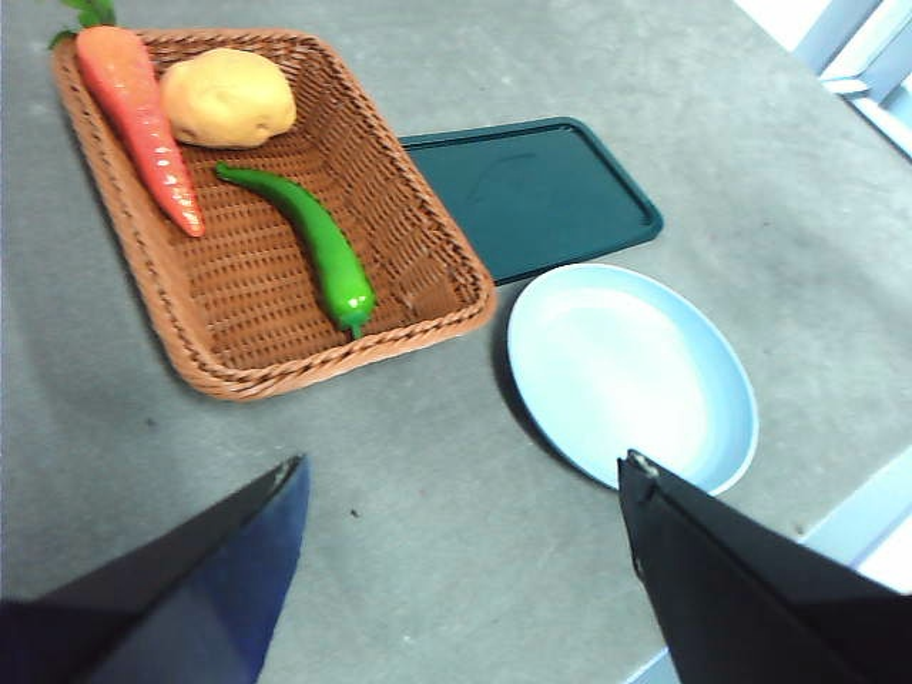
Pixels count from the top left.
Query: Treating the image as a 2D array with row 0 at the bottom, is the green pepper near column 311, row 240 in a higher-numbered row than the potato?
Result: no
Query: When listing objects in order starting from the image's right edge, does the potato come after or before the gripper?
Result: after
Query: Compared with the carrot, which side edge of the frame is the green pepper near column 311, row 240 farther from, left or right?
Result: left
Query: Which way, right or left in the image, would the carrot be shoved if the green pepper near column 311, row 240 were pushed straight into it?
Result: left
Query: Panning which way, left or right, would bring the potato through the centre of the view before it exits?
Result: left
